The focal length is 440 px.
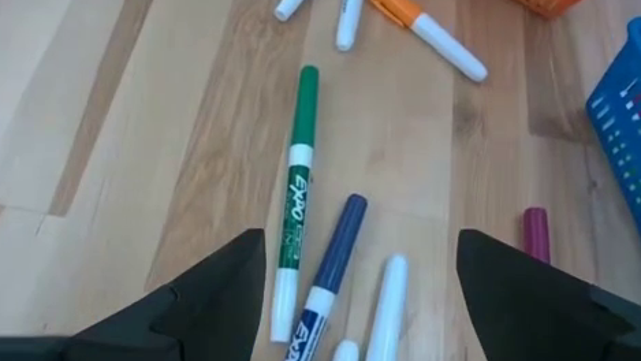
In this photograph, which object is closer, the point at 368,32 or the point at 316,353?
the point at 316,353

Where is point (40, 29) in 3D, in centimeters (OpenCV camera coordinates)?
(-15.1, -8.2, 23.6)

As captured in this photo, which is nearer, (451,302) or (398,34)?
(451,302)

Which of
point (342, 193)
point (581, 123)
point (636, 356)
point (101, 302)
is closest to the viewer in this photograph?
point (636, 356)

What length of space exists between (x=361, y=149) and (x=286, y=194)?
0.046 meters

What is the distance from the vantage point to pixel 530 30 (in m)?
0.271

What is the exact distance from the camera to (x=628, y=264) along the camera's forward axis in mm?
221

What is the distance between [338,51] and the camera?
0.251 metres

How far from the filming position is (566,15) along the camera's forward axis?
0.916ft

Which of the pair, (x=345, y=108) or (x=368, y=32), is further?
(x=368, y=32)

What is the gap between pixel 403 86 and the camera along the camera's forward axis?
246mm

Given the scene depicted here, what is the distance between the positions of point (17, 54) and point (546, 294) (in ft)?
0.870

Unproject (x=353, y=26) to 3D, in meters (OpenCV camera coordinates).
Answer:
(0.019, -0.087, 0.249)

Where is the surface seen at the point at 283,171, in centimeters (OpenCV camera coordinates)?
(-1.8, -0.4, 22.0)

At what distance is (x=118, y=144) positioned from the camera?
0.217m

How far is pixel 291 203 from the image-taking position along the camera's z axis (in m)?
0.204

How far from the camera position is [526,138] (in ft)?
0.793

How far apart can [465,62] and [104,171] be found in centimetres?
19.7

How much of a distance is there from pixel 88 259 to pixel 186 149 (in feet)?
0.216

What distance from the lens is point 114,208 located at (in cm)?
20.5

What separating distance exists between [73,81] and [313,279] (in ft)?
0.522

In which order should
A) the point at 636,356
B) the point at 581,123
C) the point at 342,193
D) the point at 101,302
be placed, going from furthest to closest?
the point at 581,123
the point at 342,193
the point at 101,302
the point at 636,356
